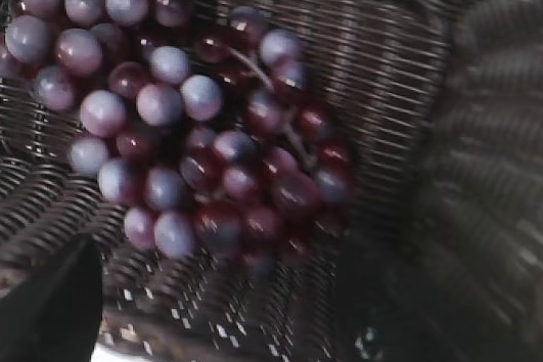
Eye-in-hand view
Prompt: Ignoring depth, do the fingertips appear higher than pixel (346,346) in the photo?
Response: Yes.

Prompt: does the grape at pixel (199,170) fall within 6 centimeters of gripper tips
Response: No.

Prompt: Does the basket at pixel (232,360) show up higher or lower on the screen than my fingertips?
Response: Lower.

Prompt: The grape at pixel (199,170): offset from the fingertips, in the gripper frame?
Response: Left 0.7 centimeters, down 2.4 centimeters, forward 11.2 centimeters.

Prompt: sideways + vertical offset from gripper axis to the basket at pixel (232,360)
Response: Right 0.5 centimeters, down 5.8 centimeters.

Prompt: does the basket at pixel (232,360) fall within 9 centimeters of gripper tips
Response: Yes.

